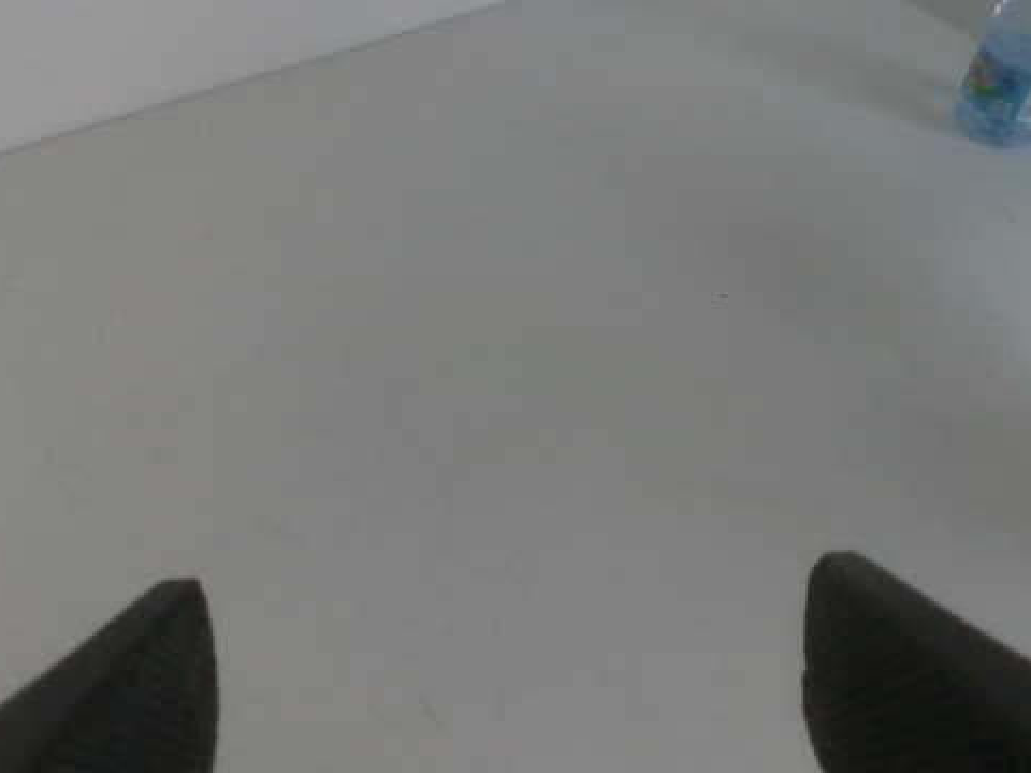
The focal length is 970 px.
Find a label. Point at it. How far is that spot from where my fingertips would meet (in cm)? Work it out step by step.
Where the fingertips would meet: at (520, 640), depth ≈ 11.9 cm
Label: at (1014, 95), depth ≈ 64.8 cm
Forward = object depth − fingertip depth = 64.8 − 11.9 = 52.9 cm
Right of the fingertips ≈ 34.5 cm
Down from the fingertips ≈ -22.4 cm
Distance = √(forward² + right² + down²) = √(52.9² + 34.5² + (-22.4)²) = 67.0 cm
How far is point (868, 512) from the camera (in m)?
0.475
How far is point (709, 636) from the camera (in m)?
0.430
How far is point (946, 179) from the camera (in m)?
0.643
